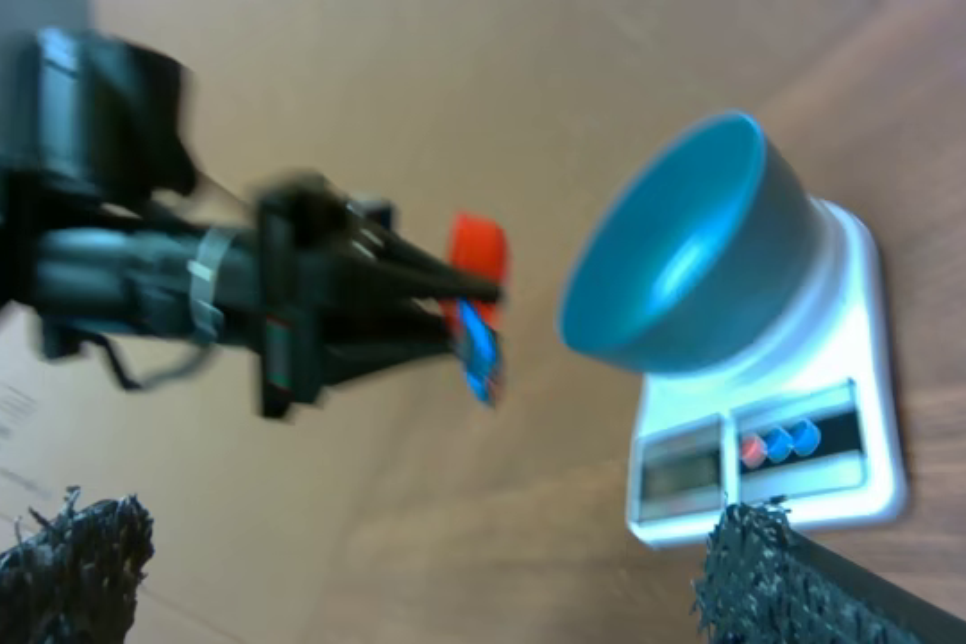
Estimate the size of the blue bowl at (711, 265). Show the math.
True size ≈ 14.0 cm
Edge pixels: (596, 357), (787, 166)
Size in pixels = √((787 − 596)² + (357 − 166)²) = 270 px
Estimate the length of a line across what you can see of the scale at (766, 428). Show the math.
True size ≈ 14.1 cm
Edge pixels: (644, 383), (887, 356)
Size in pixels = √((887 − 644)² + (383 − 356)²) = 244 px
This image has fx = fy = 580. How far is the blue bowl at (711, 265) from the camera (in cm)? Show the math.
Depth = focal length × true size / size in pixels = 580 × 14.0 / 270 = 30.1 cm
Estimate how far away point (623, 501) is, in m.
0.386
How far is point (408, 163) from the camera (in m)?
0.784
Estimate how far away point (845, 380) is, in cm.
26.3
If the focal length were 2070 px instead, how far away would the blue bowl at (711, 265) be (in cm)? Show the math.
Depth = focal length × true size / size in pixels = 2070 × 14.0 / 270 = 107.3 cm
